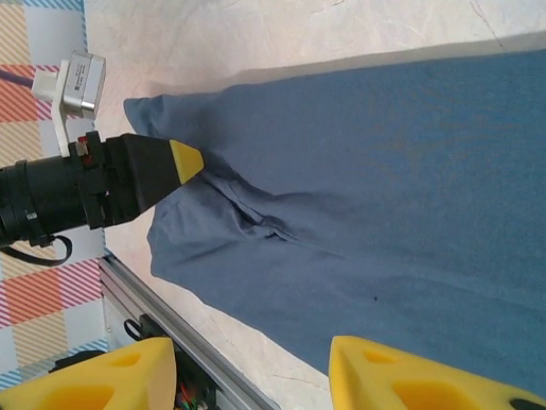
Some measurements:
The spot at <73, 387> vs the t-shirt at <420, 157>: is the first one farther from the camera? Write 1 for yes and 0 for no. 0
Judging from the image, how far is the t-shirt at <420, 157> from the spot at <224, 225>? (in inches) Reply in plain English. Just about 7.3 in.
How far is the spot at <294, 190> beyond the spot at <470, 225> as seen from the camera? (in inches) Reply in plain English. 3.8 in more distance.
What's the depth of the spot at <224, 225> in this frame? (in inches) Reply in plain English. 14.3 in.
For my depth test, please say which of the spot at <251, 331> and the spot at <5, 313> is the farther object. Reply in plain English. It's the spot at <5, 313>.
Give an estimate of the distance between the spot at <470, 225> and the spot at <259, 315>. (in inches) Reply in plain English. ~8.4 in
